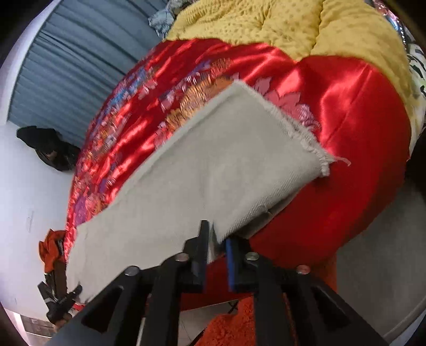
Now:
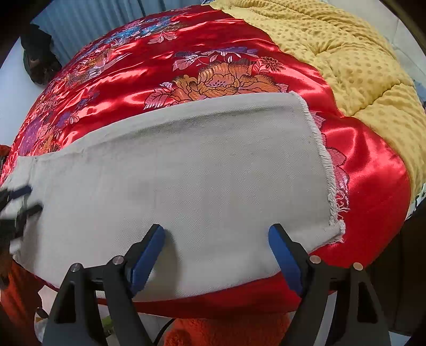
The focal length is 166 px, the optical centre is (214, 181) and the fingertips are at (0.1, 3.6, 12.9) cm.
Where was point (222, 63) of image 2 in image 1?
[191, 86]
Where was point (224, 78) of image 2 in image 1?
[196, 97]
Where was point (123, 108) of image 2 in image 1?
[141, 156]
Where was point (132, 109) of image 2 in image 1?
[148, 152]
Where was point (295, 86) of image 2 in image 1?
[249, 67]
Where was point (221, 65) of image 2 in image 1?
[191, 89]
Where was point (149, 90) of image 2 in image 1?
[153, 134]
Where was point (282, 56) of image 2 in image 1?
[235, 50]
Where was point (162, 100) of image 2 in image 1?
[164, 136]
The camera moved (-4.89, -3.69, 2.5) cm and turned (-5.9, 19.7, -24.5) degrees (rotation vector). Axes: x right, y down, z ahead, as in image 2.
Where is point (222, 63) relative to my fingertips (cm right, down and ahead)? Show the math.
Match in image 1: (191, 86)
Lens distortion: significant, but it mostly cancels in the depth
Corrected for the turn = (191, 86) rotated by (5.9, -19.7, 24.5) degrees = (180, 40)
Parallax in x = 180 - 222 = -42 px
Pixels from centre = 180 - 214 = -34 px
Depth = (focal length · move right - pixels from centre · move ahead) / parallax = (166 · (-4.89) - (-34) · 2.5) / (-42) = (-811.74 - (-85)) / (-42) = -726.74 / (-42) = 17.3 cm
Right of the camera ≈ 0.9 cm
Down from the camera ≈ -15.2 cm
From the fingertips = (right, down, depth) - fingertips = (0.9, -15.2, 17.3) - (0.1, 3.6, 12.9) = (0.8, -18.8, 4.4) cm
If I closed now, would that point be between the fingertips? no
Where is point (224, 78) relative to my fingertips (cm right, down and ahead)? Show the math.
Match in image 1: (196, 97)
Lens distortion: significant, but it mostly cancels in the depth
Corrected for the turn = (196, 97) rotated by (5.9, -19.7, 24.5) degrees = (180, 56)
Parallax in x = 180 - 224 = -44 px
Pixels from centre = 180 - 214 = -34 px
Depth = (focal length · move right - pixels from centre · move ahead) / parallax = (166 · (-4.89) - (-34) · 2.5) / (-44) = (-811.74 - (-85)) / (-44) = -726.74 / (-44) = 16.5 cm
Right of the camera ≈ 1.1 cm
Down from the camera ≈ -11.9 cm
From the fingertips = (right, down, depth) - fingertips = (1.1, -11.9, 16.5) - (0.1, 3.6, 12.9) = (1.0, -15.5, 3.6) cm
If I closed now, would that point be between the fingertips? no
